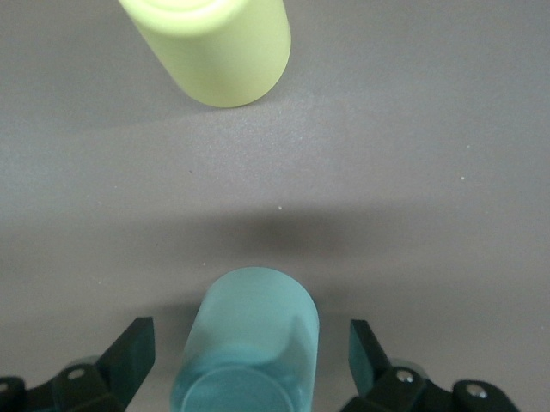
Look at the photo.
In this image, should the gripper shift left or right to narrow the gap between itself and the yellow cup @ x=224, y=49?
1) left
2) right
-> 1
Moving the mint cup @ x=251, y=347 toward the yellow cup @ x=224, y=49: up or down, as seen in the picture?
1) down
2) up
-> 2
